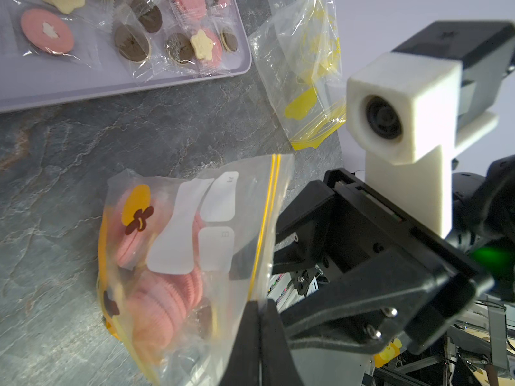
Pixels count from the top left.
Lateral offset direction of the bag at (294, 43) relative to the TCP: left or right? right
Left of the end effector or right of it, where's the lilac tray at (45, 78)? left
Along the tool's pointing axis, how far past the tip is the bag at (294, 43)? 32.6 cm
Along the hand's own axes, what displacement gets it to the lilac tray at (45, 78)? 17.0 cm to the left / 8.4 cm up / 13.3 cm forward
